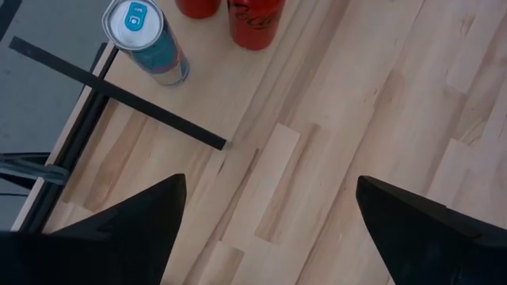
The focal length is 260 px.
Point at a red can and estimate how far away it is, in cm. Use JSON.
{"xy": [254, 14], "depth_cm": 26.4}
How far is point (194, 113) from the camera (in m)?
0.355
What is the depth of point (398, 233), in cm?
8.4
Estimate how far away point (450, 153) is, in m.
0.423
